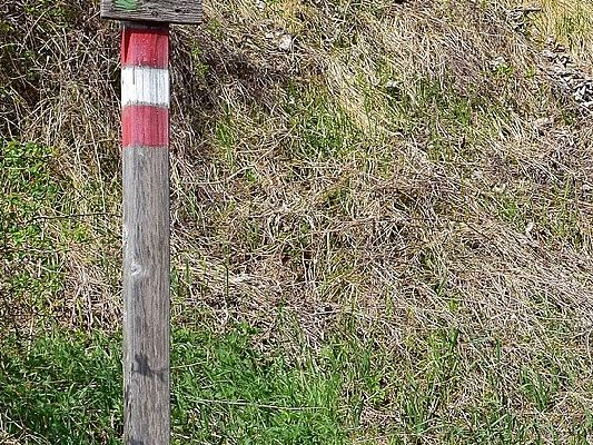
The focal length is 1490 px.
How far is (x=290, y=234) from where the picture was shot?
589 centimetres

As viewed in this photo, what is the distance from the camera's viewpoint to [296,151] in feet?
21.1

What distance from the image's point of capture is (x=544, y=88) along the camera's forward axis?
6.83 meters

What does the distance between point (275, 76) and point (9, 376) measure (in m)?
2.78

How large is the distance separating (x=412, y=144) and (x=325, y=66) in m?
0.63

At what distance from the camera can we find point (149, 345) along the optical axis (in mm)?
3337

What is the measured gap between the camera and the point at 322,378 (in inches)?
180

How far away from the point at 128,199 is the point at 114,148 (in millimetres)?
2999

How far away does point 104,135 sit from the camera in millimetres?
6274

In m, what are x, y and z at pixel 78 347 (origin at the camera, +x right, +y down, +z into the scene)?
(-0.64, 0.38, 4.73)

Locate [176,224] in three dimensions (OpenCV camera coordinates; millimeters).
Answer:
(-453, 6, 5981)

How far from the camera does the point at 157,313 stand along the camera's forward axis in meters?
3.34

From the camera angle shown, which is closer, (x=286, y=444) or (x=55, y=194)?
(x=286, y=444)

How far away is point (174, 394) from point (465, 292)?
4.41ft

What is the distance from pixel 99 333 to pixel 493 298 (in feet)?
4.44

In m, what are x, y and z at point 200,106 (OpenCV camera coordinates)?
(-0.39, -0.49, 6.54)

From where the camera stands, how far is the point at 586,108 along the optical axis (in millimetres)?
6740

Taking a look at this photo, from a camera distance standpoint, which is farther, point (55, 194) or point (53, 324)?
point (55, 194)

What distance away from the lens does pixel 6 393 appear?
4148 mm

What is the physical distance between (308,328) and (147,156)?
192 cm

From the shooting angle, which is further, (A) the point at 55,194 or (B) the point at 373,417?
(A) the point at 55,194
